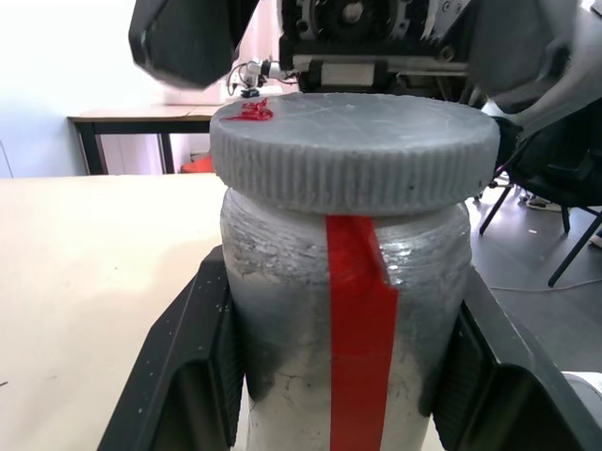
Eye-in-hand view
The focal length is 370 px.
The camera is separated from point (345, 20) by 11.8 centimetres.
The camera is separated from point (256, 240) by 6.0 centimetres.
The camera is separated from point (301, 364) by 6.3 centimetres.
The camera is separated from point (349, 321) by 5.8 centimetres.
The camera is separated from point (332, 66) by 12.5 centimetres.
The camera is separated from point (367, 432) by 6.8 centimetres.
